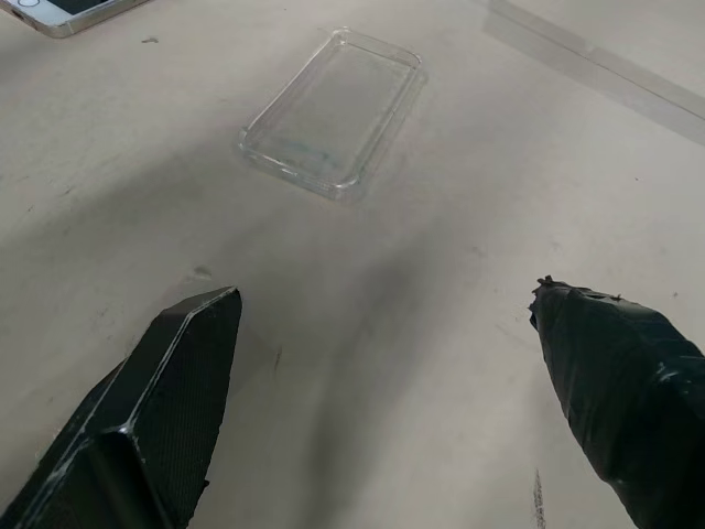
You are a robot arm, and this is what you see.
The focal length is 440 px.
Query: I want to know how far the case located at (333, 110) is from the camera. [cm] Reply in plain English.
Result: The case located at (333, 110) is at a depth of 23.1 centimetres.
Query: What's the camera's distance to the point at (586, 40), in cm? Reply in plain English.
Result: The z-distance from the camera to the point at (586, 40) is 30.5 centimetres.
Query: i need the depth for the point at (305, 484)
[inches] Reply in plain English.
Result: The camera is separated from the point at (305, 484) by 4.9 inches.
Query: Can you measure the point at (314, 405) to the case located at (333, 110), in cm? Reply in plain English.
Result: The case located at (333, 110) lies at a distance from the point at (314, 405) of about 15.6 centimetres.
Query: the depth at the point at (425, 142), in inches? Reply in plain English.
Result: The point at (425, 142) has a depth from the camera of 8.9 inches.
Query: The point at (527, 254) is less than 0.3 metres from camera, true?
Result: yes
